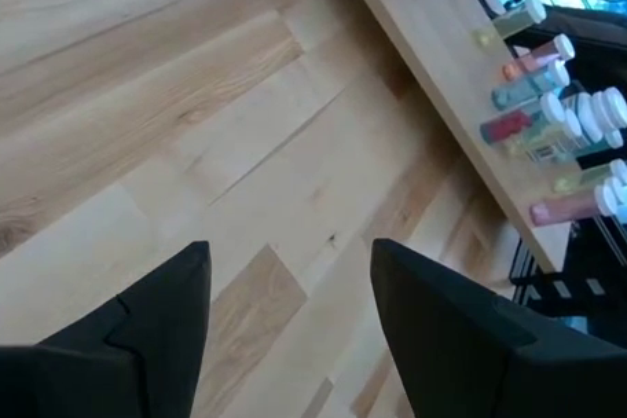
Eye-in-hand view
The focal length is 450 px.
- How far do I need to slide sideways to line up with the white cap @ (605, 197)?
(A) left 0.293 m
(B) right 0.293 m
- B
- would 0.1 m of forward travel leave the gripper short of the white cap @ (605, 197)
(A) Yes
(B) No
- A
